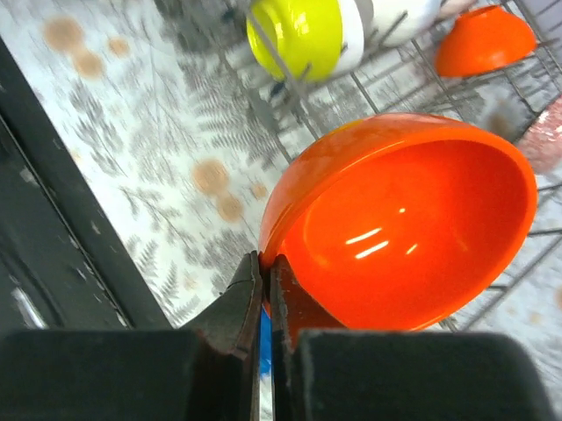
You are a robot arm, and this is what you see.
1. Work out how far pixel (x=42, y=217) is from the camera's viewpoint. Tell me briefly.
The scene depth at pixel (x=42, y=217) is 360 mm.
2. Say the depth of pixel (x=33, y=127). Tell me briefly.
The distance between the lens and pixel (x=33, y=127) is 377 mm.
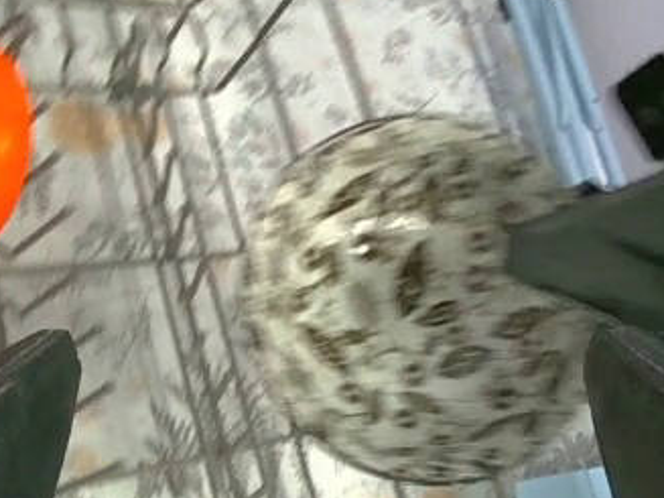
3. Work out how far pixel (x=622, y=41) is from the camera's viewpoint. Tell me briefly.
The scene depth at pixel (x=622, y=41) is 874 mm.
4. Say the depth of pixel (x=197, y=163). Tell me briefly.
The distance between the lens and pixel (x=197, y=163) is 571 mm.
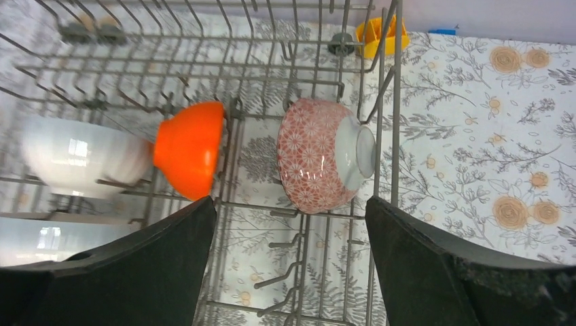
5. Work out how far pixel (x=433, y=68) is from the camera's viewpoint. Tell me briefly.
The scene depth at pixel (x=433, y=68) is 392 mm.
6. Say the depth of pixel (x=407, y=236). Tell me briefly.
The distance between the lens and pixel (x=407, y=236) is 94 mm.
